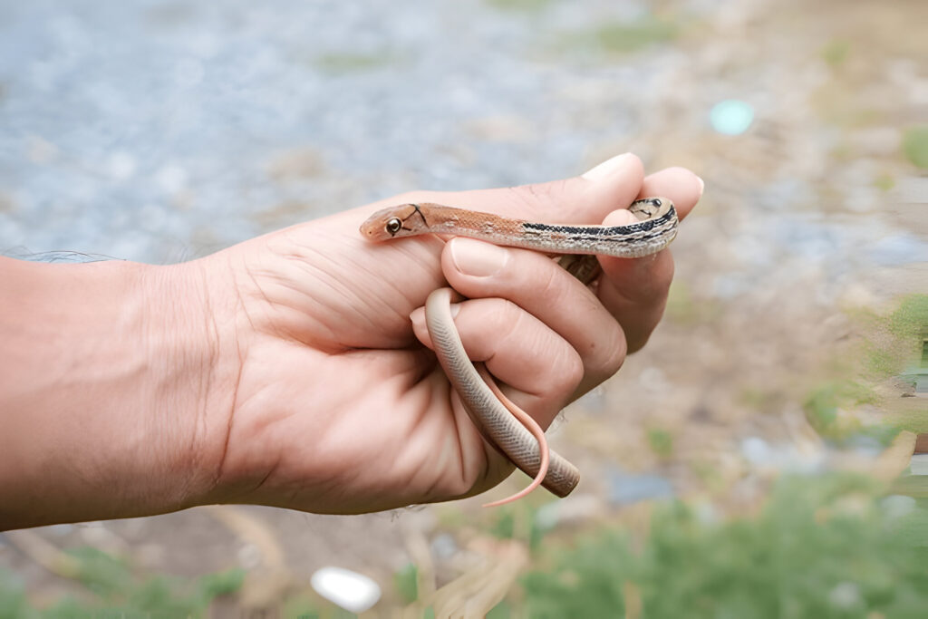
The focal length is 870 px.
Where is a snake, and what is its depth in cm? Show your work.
Position in the image: (447, 336)
Edge pixels: (486, 506), (533, 222)
Size in the image = sqrt((533 - 486)**2 + (506 - 222)**2) = 288 px
Physical size ~ 7.6 cm
Depth = focal length * physical size / size in the image = 870 * 7.6 / 288 = 23.0 cm
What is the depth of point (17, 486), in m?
0.202
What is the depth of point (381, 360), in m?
0.245
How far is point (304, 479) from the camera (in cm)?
22.8
